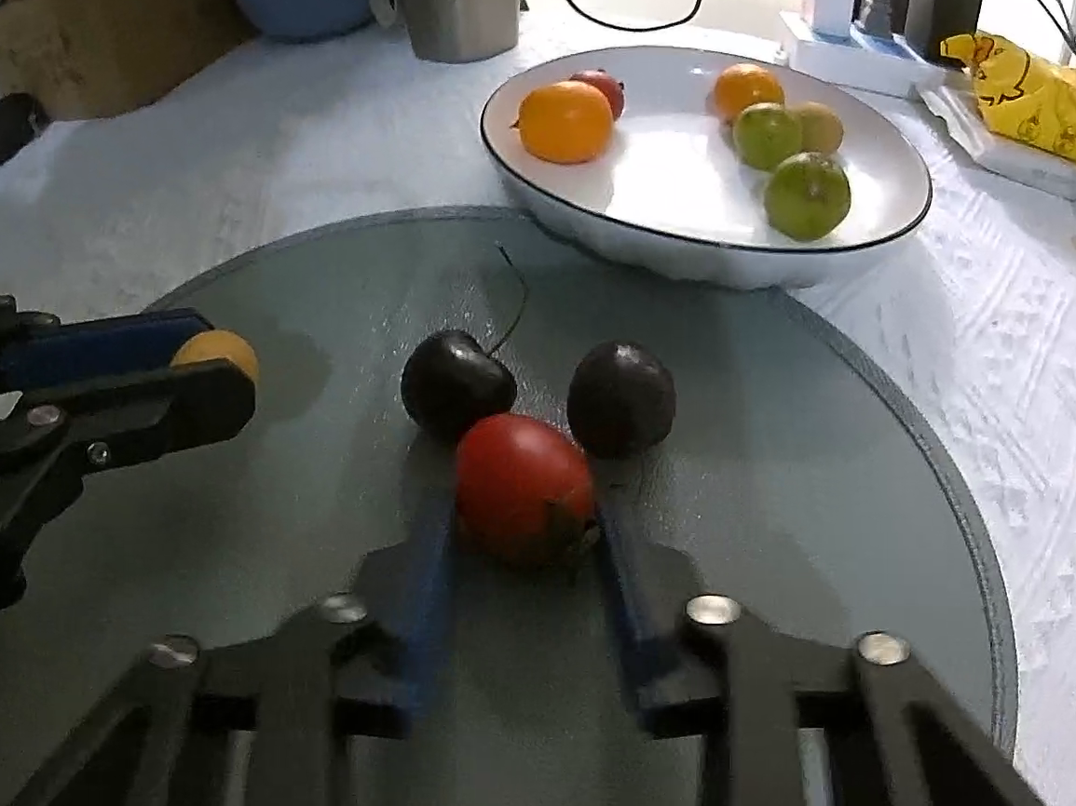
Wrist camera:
Operator: For my lab report, what is the width of the red tomato at (523,479)?
A) 3.9 cm
B) 2.7 cm
Robot: B
Operator: What is the distance between the camera and the red tomato at (523,479)?
A) 5.0 cm
B) 10.7 cm
C) 22.7 cm
Robot: B
Operator: Estimate the distance from the camera to the cardboard box at (103,38).
A) 56.6 cm
B) 233.5 cm
C) 114.9 cm
D) 27.9 cm
Robot: D
Operator: camera to the white bowl at (668,202) distance pls
A) 20.2 cm
B) 28.4 cm
Robot: A
